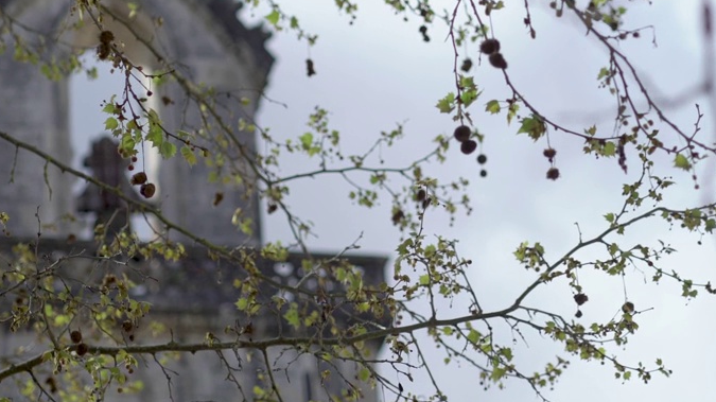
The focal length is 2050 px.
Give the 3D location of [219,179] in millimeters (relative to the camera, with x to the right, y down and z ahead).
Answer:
(-862, -132, 12707)

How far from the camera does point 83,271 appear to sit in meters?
21.3

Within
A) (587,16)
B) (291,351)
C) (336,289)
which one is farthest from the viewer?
(291,351)

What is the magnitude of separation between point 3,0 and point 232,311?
17.8ft

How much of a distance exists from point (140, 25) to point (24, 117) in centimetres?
170

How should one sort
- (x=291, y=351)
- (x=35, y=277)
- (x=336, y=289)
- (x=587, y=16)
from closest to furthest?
(x=587, y=16) < (x=35, y=277) < (x=336, y=289) < (x=291, y=351)

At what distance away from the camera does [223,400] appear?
20.9 meters

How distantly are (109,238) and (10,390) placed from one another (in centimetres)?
309

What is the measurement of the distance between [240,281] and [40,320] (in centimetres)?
92

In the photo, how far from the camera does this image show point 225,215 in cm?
2319

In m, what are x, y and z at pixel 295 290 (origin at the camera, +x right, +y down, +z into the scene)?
(-0.28, 0.39, 9.02)

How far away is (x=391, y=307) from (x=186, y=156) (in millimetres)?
1392

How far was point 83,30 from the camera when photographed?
920 inches

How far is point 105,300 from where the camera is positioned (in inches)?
332

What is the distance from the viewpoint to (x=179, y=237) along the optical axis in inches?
836

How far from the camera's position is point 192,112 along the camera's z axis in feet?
73.1

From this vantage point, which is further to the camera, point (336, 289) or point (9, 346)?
point (9, 346)

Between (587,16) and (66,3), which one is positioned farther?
(66,3)

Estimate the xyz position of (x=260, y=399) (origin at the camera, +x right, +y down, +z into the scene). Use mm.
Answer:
(-458, 931, 9641)

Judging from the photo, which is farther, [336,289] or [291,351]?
[291,351]

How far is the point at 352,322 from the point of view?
9.07 m

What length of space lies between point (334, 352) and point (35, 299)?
1245 mm

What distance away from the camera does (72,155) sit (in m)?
23.6
